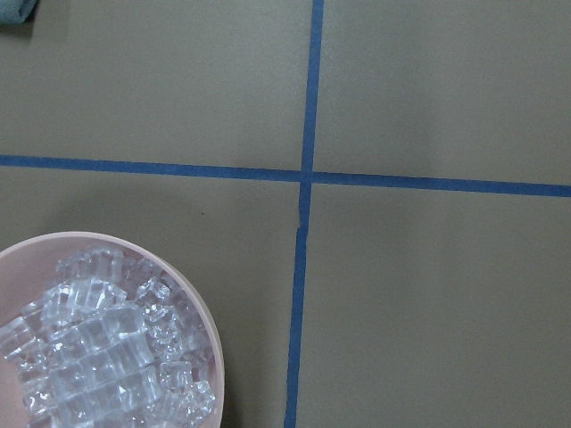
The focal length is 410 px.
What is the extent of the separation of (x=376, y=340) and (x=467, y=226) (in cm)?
12.5

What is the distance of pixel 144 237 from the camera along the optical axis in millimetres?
369

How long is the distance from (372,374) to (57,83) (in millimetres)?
386

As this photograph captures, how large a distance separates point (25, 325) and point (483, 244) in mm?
377

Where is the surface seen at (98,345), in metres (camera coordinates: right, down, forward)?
(-0.139, 0.098, 0.305)

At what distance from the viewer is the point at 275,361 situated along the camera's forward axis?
0.355m

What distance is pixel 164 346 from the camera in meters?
0.307

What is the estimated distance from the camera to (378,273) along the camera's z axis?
0.354 metres

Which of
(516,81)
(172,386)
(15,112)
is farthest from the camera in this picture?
(15,112)

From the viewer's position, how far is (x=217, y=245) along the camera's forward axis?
364 mm

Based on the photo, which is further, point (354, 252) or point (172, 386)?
point (354, 252)

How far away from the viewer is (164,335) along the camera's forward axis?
30.6cm

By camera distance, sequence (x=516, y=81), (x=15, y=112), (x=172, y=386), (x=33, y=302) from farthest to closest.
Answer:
1. (x=15, y=112)
2. (x=516, y=81)
3. (x=33, y=302)
4. (x=172, y=386)

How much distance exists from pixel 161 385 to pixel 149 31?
306 millimetres

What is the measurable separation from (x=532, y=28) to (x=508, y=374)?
0.299 m

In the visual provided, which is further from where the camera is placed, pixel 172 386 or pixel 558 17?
pixel 558 17

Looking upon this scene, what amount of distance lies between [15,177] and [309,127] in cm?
27.3

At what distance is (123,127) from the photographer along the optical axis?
1.233 ft

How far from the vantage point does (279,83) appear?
1.212 ft

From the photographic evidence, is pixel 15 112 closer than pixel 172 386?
No

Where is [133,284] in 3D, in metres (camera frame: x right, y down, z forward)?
(-0.116, 0.055, 0.311)

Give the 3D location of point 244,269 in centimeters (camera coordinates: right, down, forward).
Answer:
(-3.6, 5.0, 36.1)

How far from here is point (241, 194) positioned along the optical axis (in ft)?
1.199
